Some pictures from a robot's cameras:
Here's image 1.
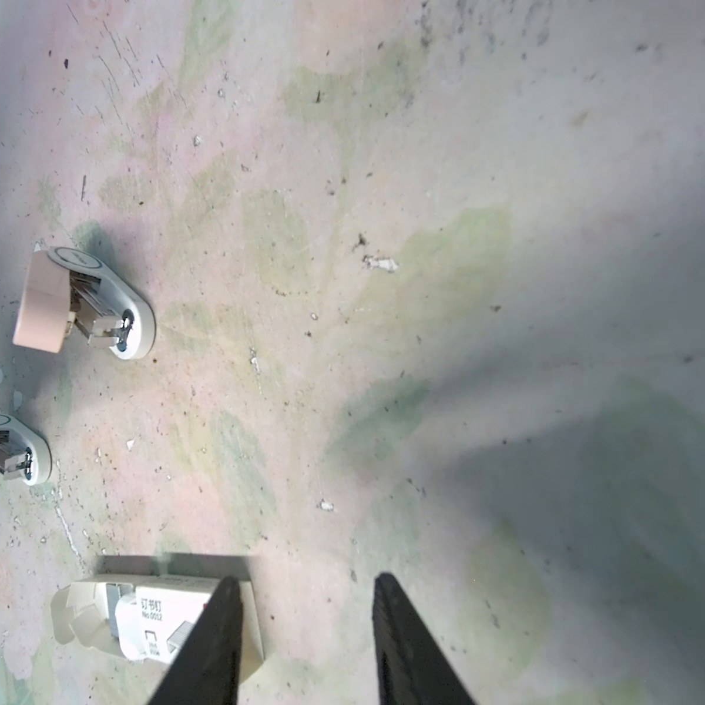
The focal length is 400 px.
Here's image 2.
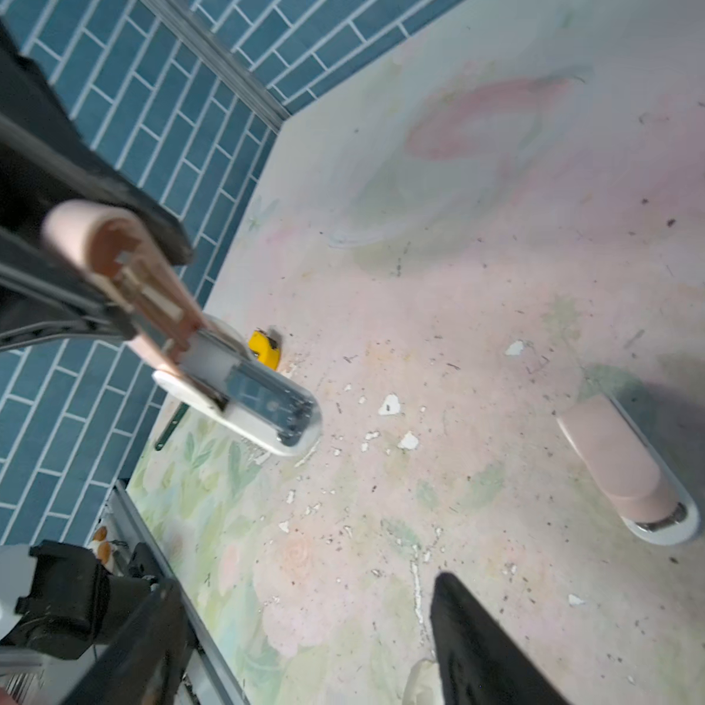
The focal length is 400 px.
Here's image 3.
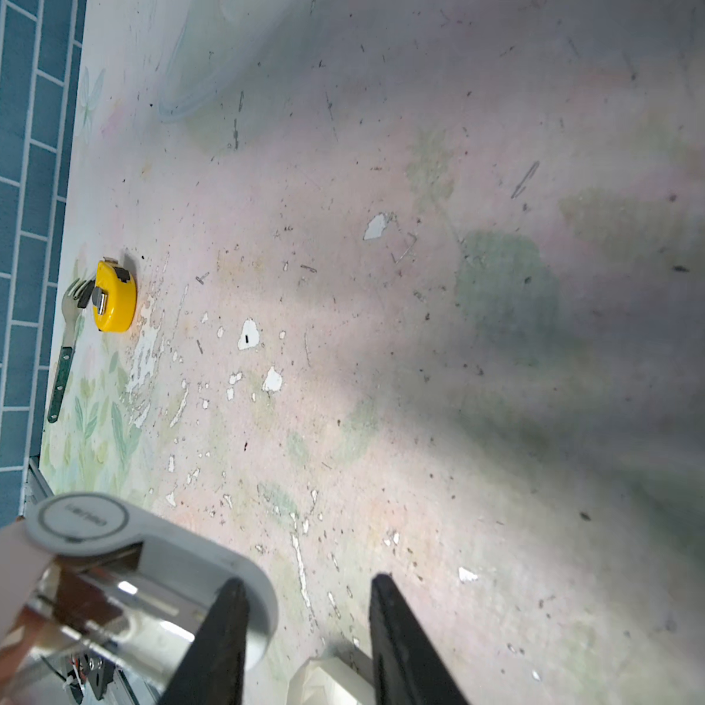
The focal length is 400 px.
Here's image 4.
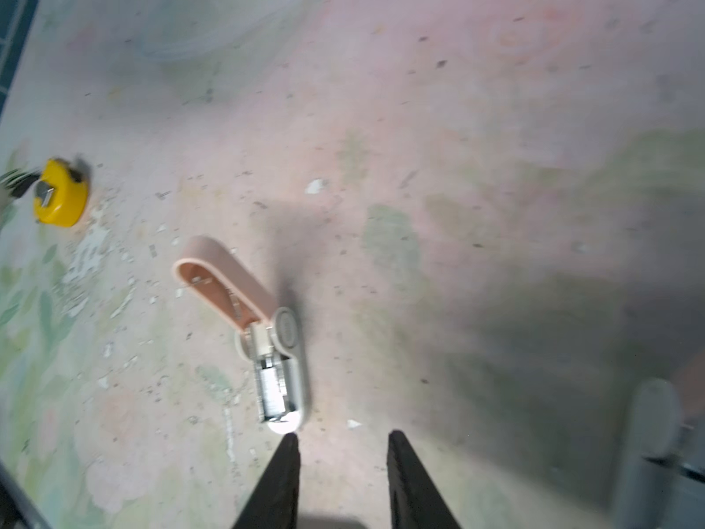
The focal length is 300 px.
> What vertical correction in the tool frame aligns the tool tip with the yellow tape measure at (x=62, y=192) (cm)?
Up 2.5 cm
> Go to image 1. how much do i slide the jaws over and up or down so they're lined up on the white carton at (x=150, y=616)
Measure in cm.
Left 6.3 cm and down 7.8 cm
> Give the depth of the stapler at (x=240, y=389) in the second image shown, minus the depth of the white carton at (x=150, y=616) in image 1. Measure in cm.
-3.5 cm
